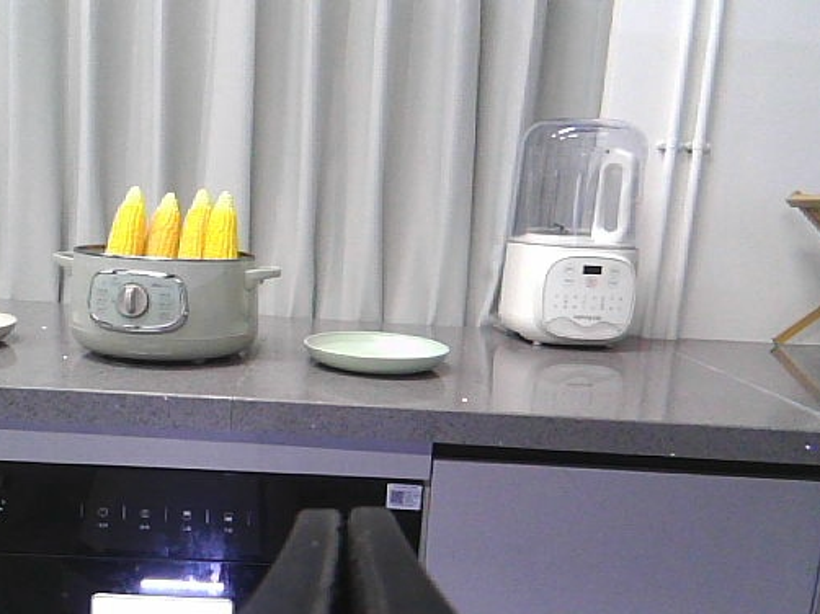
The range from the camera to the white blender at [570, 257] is 128.3 cm.
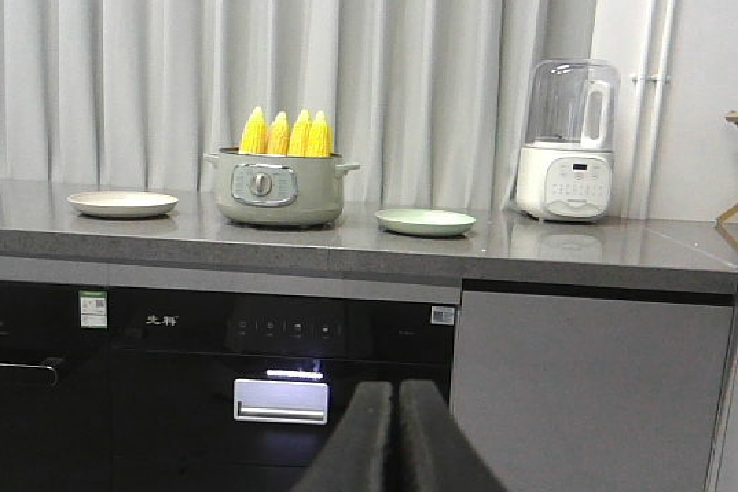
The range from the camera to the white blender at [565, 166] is 151.9 cm.
